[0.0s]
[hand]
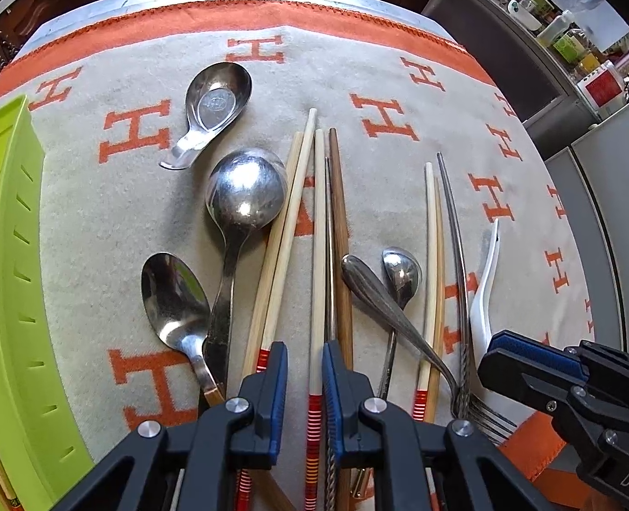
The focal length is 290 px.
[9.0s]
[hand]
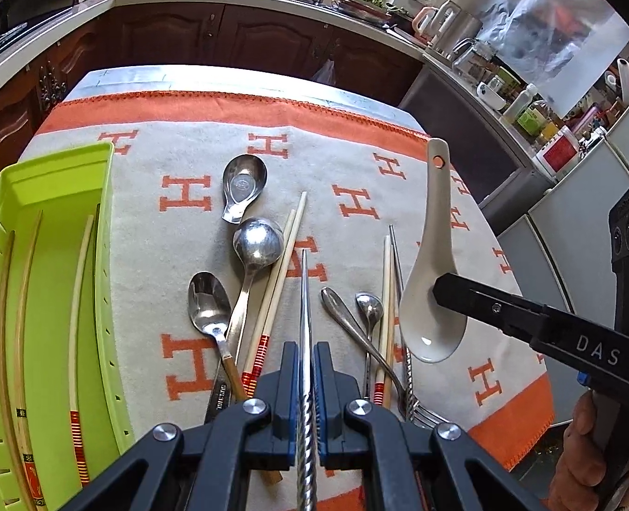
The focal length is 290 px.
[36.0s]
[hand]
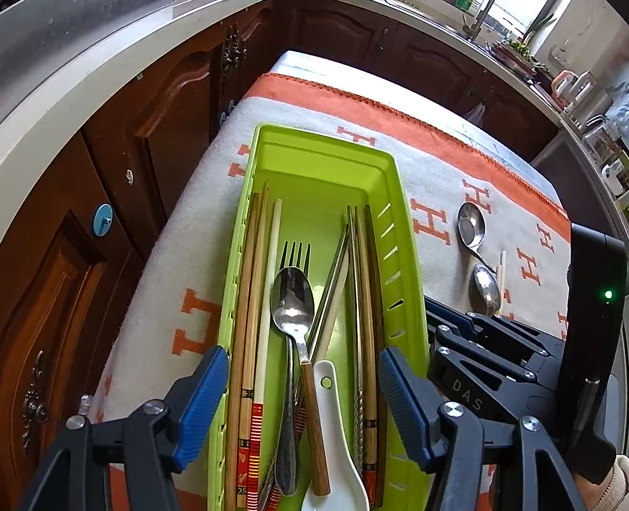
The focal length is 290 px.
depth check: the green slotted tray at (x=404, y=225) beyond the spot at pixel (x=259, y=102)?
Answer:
Nope
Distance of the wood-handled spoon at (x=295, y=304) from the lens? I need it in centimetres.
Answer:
Approximately 18 centimeters
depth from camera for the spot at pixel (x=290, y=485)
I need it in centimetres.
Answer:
Approximately 12 centimeters
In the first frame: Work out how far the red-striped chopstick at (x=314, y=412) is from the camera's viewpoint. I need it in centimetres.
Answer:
Approximately 12 centimeters
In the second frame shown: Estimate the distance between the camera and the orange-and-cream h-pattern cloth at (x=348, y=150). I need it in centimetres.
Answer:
Approximately 36 centimeters
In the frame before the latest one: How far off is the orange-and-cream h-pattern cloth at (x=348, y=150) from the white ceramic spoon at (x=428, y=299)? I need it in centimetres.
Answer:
Approximately 27 centimeters
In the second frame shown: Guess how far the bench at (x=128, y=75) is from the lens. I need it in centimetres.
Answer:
Approximately 32 centimeters
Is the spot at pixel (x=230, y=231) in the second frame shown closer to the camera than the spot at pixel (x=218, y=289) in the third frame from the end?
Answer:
Nope
